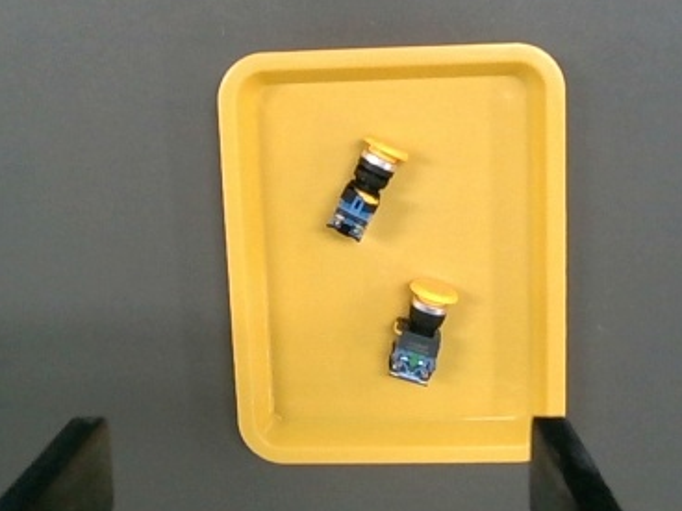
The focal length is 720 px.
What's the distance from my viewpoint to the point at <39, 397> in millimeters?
652
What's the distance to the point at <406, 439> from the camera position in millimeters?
605
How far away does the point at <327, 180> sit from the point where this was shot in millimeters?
582
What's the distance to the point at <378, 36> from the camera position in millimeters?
555
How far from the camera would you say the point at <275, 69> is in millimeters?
539
